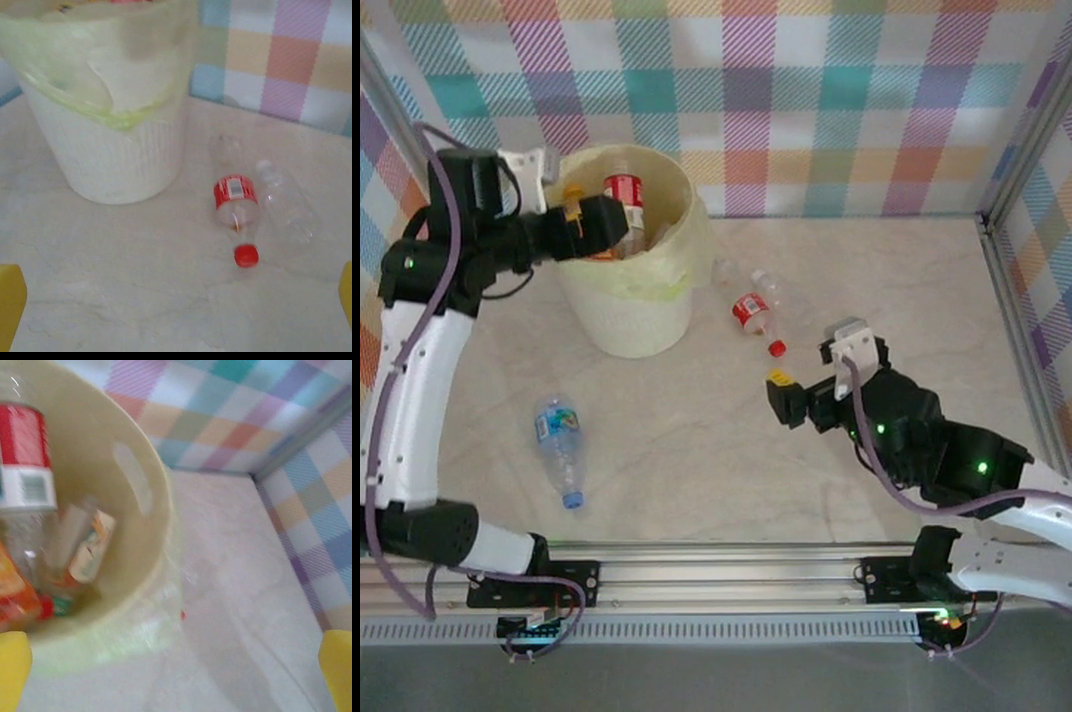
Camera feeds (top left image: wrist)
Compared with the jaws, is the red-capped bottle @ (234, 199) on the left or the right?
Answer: right
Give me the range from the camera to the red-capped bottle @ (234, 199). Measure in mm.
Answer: 438
